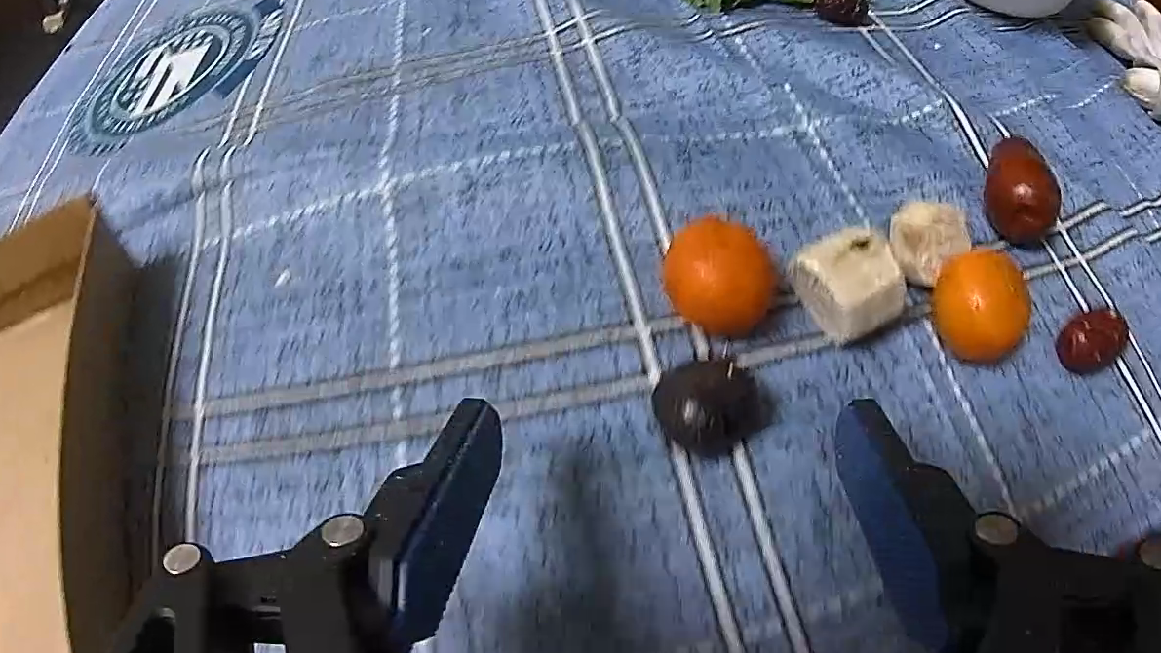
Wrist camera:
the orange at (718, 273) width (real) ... 3 cm
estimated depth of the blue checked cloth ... 20 cm
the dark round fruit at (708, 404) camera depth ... 14 cm
